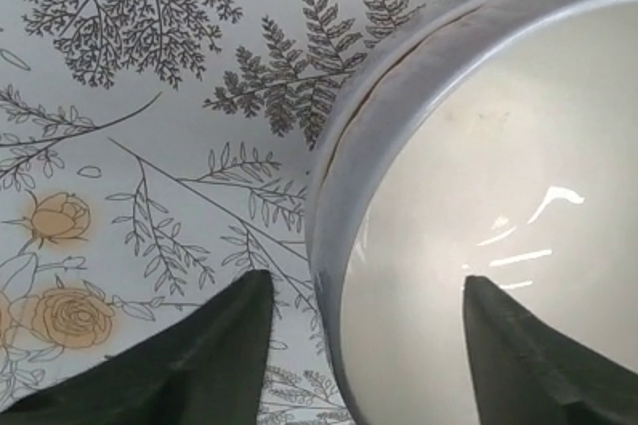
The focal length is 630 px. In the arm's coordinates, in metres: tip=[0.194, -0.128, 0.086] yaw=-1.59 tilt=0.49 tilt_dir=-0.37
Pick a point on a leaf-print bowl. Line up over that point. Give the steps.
Leaf-print bowl: pixel (600, 143)
Spot straight below the gripper: (331, 183)
Offset right in the image ≈ 0.068 m
Offset up in the image ≈ 0.025 m
Image right, in the arm's axes = (cos(yaw), sin(yaw)) = (cos(-1.59), sin(-1.59)) = (-0.019, -1.000)
Image up, in the arm's axes = (-sin(yaw), cos(yaw)) = (1.000, -0.019)
Move = offset right × image right + offset up × image up = 0.068 × (-0.019, -1.000) + 0.025 × (1.000, -0.019) = (0.024, -0.068) m
Goal = tip + move = (0.194, -0.128) + (0.024, -0.068) = (0.218, -0.196) m
Distance to move = √(0.024² + (-0.068)²) = 0.072 m
Lined up already (within 0.02 m)? 0.072 ≥ 0.02, so no
